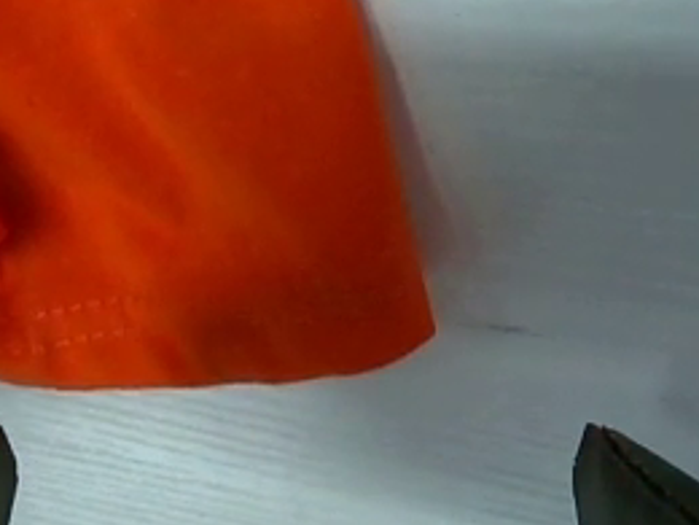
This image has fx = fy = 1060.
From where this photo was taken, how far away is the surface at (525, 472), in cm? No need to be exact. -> It's about 19 centimeters away.
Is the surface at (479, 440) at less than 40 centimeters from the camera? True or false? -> True
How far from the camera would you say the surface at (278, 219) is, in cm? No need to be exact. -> Approximately 17 centimeters.
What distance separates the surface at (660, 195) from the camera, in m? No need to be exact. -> About 0.15 meters from the camera.
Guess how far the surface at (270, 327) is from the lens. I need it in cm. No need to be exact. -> Around 17 centimeters.
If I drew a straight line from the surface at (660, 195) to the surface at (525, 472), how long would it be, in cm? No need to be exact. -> Straight line: 6 centimeters.
